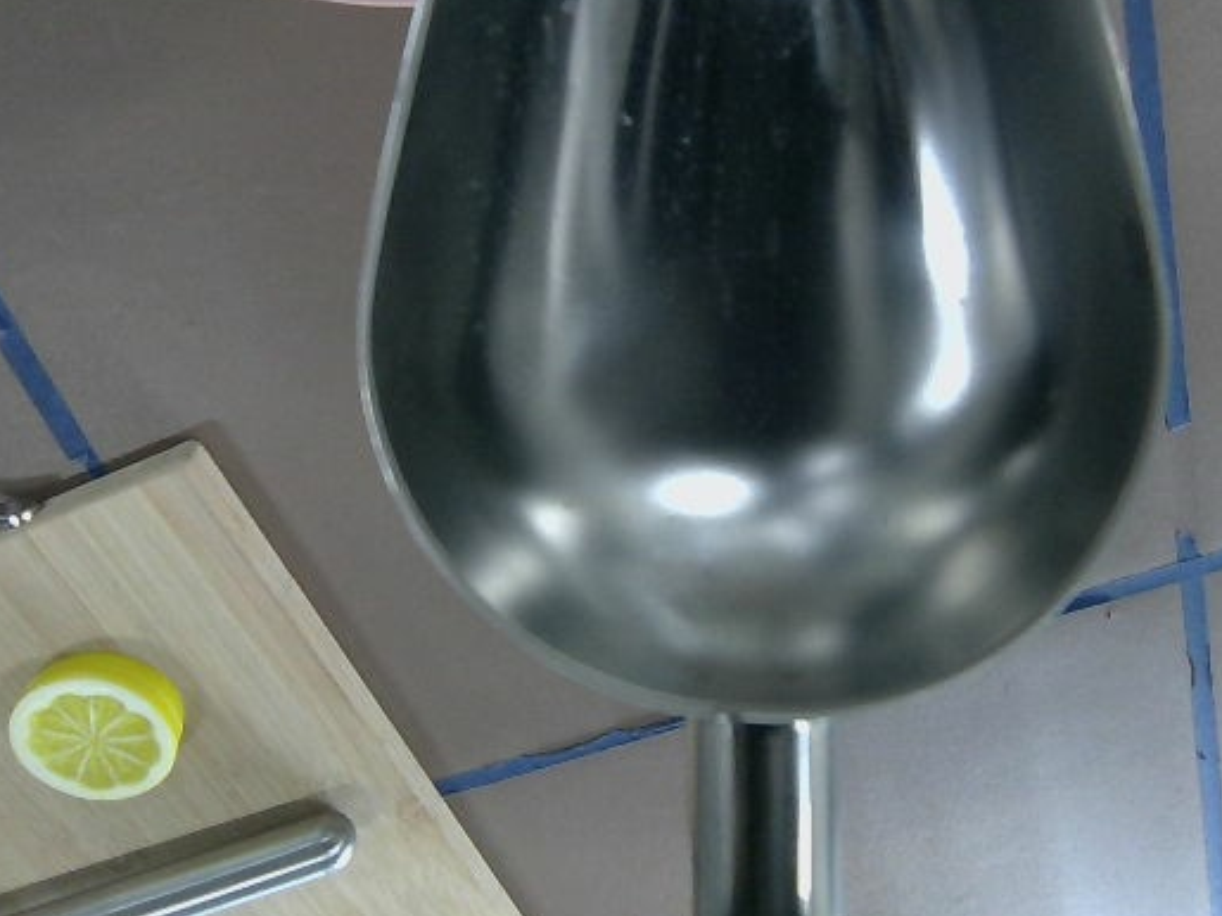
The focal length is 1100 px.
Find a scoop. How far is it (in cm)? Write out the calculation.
Location: (762, 312)
Endpoints: (366, 401), (1154, 401)
Apparent span = 1154 − 366 = 788 px
True span ≈ 10.1 cm
Depth = focal length × true span / apparent span = 1100 × 10.1 / 788 = 14.1 cm
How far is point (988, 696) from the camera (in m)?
0.486
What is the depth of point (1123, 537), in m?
0.455
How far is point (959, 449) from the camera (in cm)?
14.0
